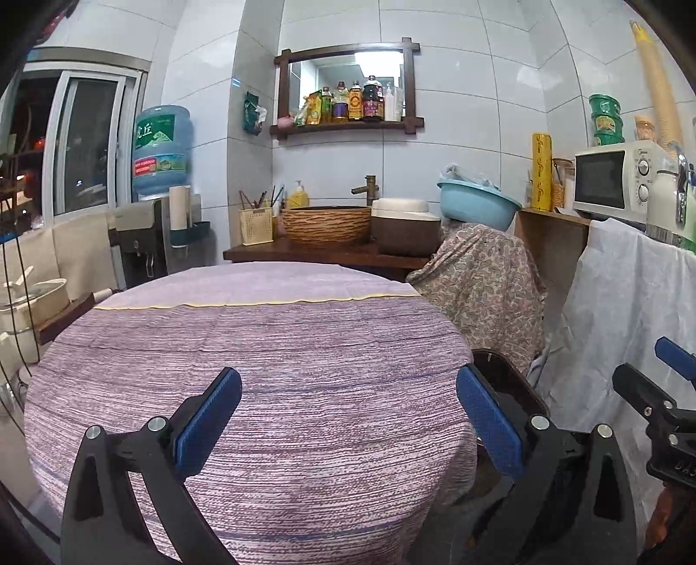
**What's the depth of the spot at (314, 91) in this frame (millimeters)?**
1118 mm

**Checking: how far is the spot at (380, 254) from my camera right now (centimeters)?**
87.6 cm

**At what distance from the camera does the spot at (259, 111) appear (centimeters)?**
96.7 cm

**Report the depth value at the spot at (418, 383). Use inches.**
11.4 in

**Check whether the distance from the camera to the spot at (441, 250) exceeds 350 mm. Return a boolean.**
True

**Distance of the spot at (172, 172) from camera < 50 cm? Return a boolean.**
False

